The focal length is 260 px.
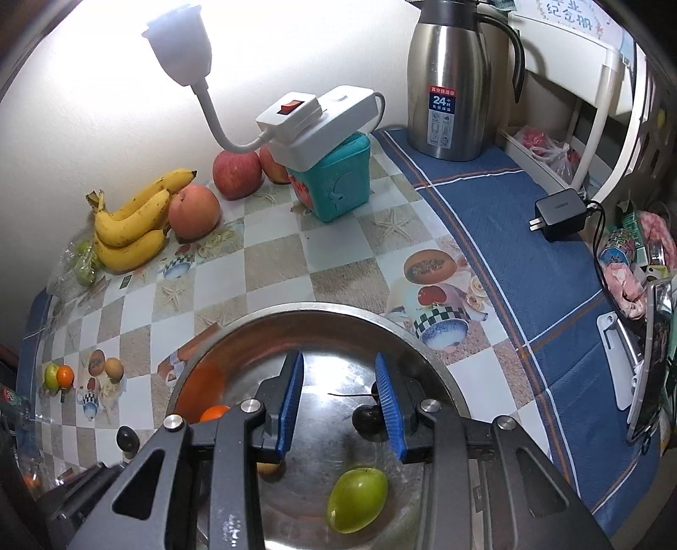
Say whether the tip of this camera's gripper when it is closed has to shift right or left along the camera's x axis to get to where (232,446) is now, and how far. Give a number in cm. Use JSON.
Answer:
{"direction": "left", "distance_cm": 3.0}

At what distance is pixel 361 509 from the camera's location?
118mm

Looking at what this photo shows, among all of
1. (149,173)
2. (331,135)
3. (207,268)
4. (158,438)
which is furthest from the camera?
(149,173)

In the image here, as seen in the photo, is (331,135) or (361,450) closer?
(361,450)

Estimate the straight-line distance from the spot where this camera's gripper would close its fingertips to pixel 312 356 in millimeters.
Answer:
85

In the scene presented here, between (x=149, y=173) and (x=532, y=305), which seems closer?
(x=532, y=305)

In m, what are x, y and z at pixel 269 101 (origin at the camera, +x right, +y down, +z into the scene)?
(-0.103, -0.289, 0.309)

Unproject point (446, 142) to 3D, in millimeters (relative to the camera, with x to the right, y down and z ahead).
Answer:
(159, -215, 307)

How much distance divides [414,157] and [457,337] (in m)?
0.278

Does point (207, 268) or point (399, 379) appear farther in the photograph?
point (207, 268)

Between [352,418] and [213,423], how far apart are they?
0.409ft

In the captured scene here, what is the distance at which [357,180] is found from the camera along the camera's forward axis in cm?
25.8

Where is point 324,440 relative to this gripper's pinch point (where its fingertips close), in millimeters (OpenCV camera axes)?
(-11, 78, 46)

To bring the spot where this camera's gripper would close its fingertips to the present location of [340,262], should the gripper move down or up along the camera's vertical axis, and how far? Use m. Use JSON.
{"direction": "up", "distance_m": 0.064}

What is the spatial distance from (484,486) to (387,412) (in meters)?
0.046

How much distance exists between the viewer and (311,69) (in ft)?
0.936

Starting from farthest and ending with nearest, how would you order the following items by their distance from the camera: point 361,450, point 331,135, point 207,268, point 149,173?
point 149,173, point 207,268, point 331,135, point 361,450

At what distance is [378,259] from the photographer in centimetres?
25.2

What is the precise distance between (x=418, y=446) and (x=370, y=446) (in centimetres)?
12.6

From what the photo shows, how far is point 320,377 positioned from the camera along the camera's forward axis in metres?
0.201

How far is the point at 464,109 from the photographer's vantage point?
25.6 centimetres

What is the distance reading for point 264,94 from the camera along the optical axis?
298 mm

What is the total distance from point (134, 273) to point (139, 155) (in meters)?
0.204

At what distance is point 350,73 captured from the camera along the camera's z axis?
30.0 centimetres

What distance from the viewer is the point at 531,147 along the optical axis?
31.9 cm

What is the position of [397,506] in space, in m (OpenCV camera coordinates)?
(0.045, 0.160, 0.139)

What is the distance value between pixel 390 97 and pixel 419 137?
0.103m
